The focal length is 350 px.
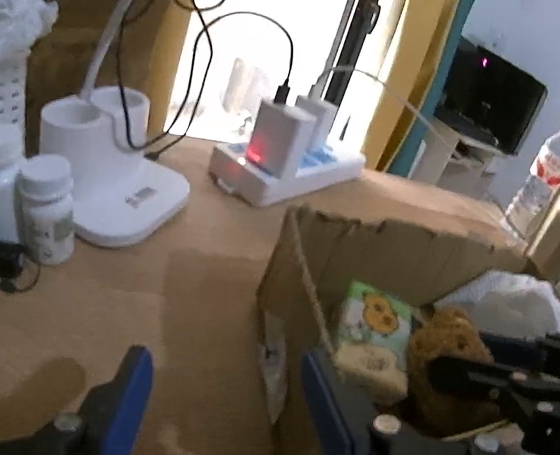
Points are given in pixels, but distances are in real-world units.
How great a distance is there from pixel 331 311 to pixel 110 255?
0.145 meters

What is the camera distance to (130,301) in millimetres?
182

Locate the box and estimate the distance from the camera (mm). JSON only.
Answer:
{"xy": [370, 248], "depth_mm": 210}

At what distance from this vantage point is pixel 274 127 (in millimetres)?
284

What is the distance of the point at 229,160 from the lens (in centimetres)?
30.5

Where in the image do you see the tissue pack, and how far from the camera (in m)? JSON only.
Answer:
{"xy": [376, 340], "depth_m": 0.175}

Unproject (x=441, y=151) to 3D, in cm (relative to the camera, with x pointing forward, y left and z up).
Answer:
(121.6, -61.5, 29.5)

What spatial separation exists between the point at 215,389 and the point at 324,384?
8.7cm

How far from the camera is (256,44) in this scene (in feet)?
5.181

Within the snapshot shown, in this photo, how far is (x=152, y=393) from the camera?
0.475ft

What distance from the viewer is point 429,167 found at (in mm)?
1264

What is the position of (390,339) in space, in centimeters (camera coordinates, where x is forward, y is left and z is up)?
(18.0, -6.2, -5.9)

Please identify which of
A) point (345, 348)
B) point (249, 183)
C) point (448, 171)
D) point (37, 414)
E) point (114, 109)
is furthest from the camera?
point (448, 171)

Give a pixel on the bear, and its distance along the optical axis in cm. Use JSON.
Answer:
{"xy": [441, 339], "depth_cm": 16.7}

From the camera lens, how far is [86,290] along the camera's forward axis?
0.176m

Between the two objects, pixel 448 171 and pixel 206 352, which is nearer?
pixel 206 352

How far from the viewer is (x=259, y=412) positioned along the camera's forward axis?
0.156 m

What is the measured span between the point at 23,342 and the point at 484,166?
182.1cm

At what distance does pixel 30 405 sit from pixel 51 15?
0.250 m

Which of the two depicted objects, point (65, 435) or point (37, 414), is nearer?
point (65, 435)
